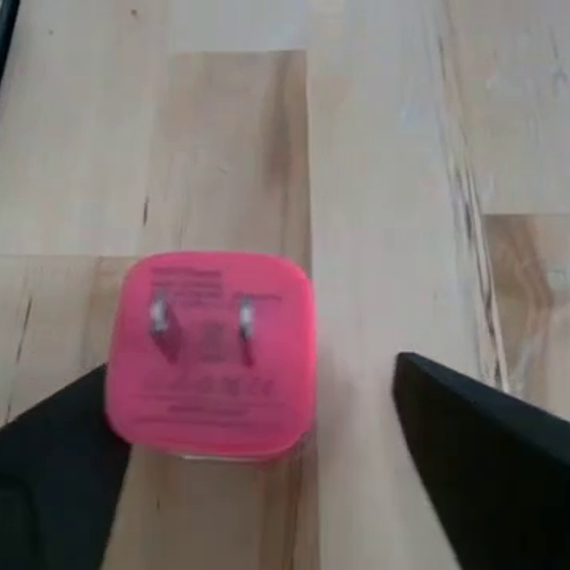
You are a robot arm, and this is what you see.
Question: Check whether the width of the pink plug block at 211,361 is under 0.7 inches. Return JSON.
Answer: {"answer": false}

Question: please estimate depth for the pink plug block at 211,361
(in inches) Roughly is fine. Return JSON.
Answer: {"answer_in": 3}

